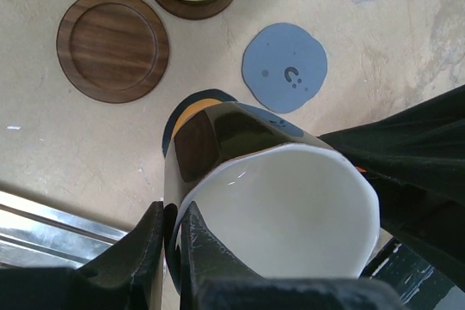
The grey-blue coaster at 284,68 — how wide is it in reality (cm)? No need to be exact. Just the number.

8

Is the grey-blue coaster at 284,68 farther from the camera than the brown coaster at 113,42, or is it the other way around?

grey-blue coaster

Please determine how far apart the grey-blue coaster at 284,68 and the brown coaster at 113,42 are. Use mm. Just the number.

161

